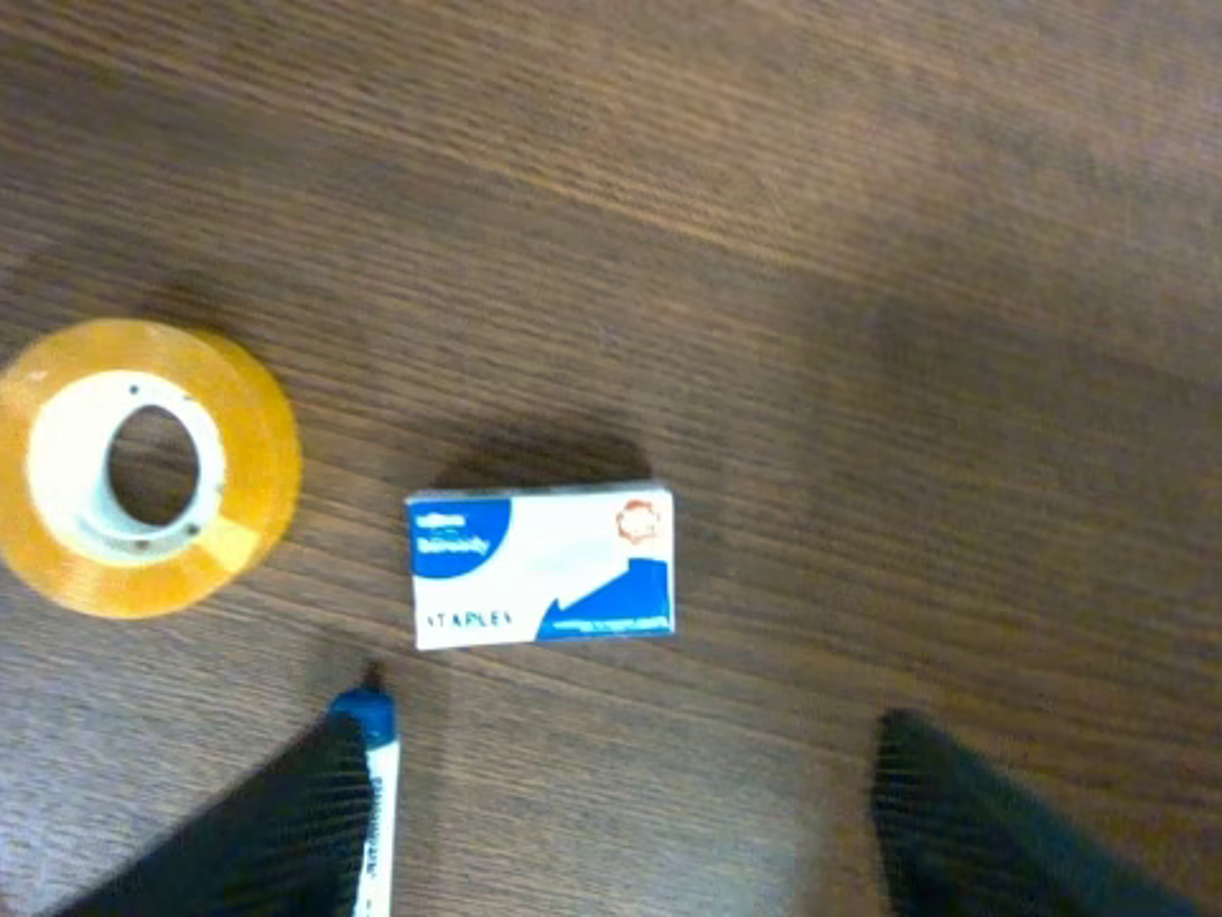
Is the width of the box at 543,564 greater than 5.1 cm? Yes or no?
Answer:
no
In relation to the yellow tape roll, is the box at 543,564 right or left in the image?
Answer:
right
